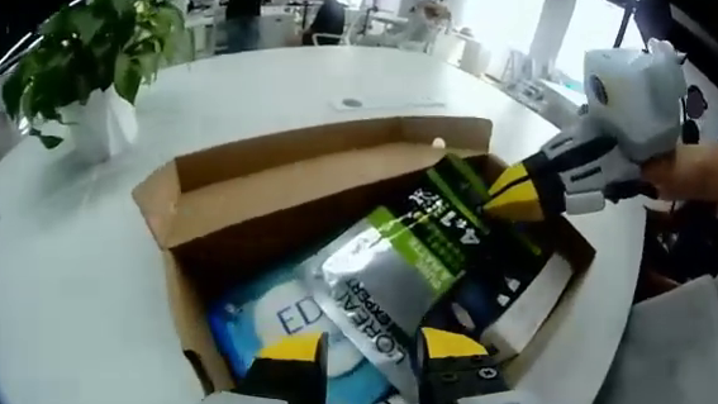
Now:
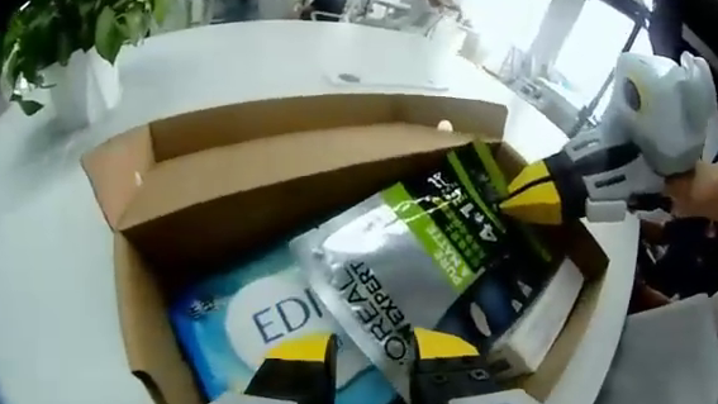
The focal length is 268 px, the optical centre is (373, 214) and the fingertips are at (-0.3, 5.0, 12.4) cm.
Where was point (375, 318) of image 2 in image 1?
[367, 321]
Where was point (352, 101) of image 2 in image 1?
[354, 127]
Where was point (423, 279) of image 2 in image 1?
[406, 286]
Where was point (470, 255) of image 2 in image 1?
[450, 260]
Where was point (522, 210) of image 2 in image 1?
[505, 210]
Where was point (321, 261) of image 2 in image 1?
[320, 280]
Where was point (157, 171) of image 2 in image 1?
[187, 200]
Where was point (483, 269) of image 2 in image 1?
[463, 271]
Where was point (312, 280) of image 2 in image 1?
[314, 294]
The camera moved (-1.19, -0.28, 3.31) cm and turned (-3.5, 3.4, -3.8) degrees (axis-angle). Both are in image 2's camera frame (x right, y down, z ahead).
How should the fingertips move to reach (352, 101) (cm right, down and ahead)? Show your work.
In image 1: (354, 127)
Lens distortion: small
With the camera's turn undone = (354, 127) rotated by (3.5, -3.4, 3.8) degrees = (344, 106)
Parallax in x = 344 - 352 = -8 px, too small to triangulate
Depth ≈ 28.8 cm
Right of the camera ≈ -2.3 cm
Down from the camera ≈ -12.9 cm
From the fingertips = (right, down, depth) - fingertips = (-2.3, -12.9, 28.8) - (-0.3, 5.0, 12.4) = (-2.0, -17.9, 16.4) cm
Would the fingertips close on that exact spot? no
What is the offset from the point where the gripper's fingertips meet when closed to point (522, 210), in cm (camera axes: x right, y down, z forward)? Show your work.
In image 1: (505, 210)
Lens distortion: too large to triangulate
Depth ≈ 17.0 cm
Right of the camera ≈ 10.6 cm
Down from the camera ≈ -0.2 cm
From the fingertips = (right, down, depth) - fingertips = (10.6, -0.2, 17.0) - (-0.3, 5.0, 12.4) = (10.9, -5.2, 4.6) cm
Would the fingertips close on that exact spot? no
